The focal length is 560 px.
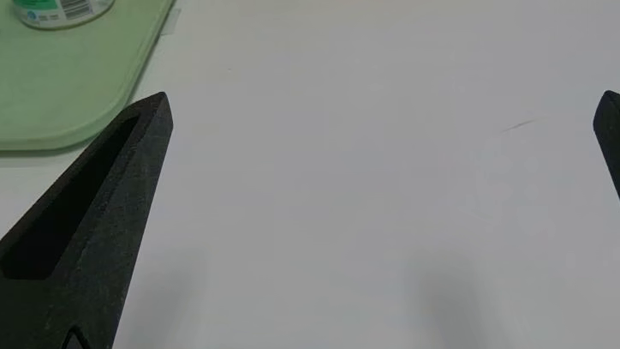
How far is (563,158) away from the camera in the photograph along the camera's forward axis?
0.795 ft

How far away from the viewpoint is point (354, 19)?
13.16 inches

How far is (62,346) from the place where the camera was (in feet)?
0.241

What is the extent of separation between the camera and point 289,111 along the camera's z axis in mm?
278

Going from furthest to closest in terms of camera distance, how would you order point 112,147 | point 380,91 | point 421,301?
point 380,91
point 421,301
point 112,147

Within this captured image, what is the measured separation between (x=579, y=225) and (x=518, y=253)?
0.030 m

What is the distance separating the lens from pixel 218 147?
262mm

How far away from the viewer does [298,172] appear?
248 millimetres

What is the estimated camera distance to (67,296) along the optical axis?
75 millimetres

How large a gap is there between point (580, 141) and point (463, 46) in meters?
0.089

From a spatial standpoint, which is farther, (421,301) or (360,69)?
(360,69)

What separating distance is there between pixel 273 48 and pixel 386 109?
0.083 meters

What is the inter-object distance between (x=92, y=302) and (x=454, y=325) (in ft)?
0.460

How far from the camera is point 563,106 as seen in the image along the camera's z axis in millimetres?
266

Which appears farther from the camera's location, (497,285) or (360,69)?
(360,69)

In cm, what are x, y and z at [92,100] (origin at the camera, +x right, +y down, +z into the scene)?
(-11.3, -3.9, 29.1)

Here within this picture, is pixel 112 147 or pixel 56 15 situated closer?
pixel 112 147

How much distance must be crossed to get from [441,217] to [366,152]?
48mm

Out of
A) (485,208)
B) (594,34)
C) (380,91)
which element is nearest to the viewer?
(485,208)

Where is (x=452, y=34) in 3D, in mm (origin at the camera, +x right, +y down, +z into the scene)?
(83, -82, 316)

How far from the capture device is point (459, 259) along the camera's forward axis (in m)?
0.210

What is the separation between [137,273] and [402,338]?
102mm

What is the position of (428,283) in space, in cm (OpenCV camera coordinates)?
(4.4, 3.9, 20.4)
